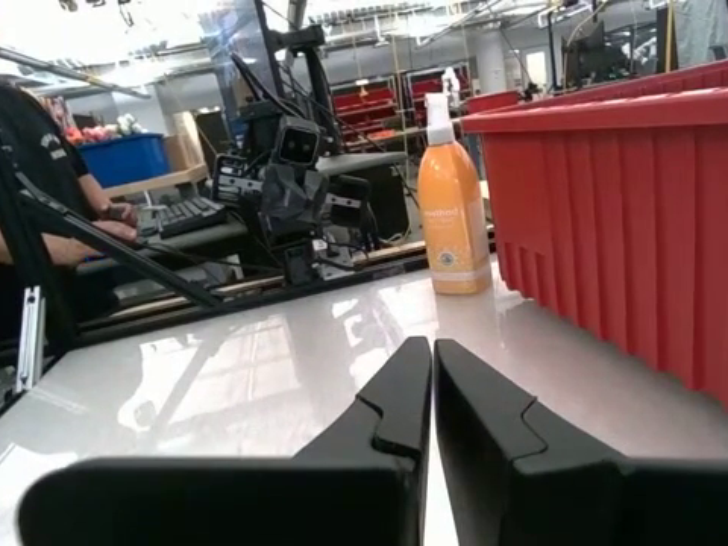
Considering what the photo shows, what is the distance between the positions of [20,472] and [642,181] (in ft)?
1.923

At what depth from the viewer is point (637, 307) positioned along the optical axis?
1.254ft

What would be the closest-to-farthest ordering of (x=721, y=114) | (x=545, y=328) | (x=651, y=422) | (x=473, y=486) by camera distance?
(x=473, y=486) → (x=721, y=114) → (x=651, y=422) → (x=545, y=328)

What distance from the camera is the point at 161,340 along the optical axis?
28.55 inches

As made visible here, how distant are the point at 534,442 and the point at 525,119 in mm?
428

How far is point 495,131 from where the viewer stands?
504 millimetres

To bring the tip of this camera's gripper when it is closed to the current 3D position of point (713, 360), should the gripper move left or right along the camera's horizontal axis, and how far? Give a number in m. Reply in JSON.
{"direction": "right", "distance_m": 0.222}

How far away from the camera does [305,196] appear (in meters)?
0.563

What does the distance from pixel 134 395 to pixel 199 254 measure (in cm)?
65.2

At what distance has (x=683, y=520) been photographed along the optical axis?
3.4 centimetres

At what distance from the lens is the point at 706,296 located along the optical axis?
0.313m

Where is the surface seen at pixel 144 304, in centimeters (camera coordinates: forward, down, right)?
(88.2, 5.5, -38.7)

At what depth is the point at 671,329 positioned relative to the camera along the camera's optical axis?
0.354 meters

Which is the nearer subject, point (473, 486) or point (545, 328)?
point (473, 486)

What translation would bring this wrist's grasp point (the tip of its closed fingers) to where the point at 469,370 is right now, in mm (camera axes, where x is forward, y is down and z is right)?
(-23, -2, 4)

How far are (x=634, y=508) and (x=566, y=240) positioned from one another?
455mm

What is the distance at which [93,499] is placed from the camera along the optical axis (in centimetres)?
3.5

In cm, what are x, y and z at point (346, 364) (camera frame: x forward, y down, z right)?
(53.7, 10.0, -1.9)

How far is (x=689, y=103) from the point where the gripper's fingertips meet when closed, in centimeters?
26.0

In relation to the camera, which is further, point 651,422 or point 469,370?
point 651,422

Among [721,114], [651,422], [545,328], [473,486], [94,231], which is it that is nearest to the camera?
[473,486]

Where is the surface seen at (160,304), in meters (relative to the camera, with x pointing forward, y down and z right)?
(0.857, 0.054, -0.350)

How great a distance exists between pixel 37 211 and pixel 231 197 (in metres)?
0.339

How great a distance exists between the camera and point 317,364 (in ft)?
1.813

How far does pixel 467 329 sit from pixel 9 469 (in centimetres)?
47.8

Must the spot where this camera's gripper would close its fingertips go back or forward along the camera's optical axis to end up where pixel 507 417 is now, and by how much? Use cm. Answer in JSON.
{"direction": "back", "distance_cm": 4.1}

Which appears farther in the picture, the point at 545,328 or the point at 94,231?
the point at 94,231
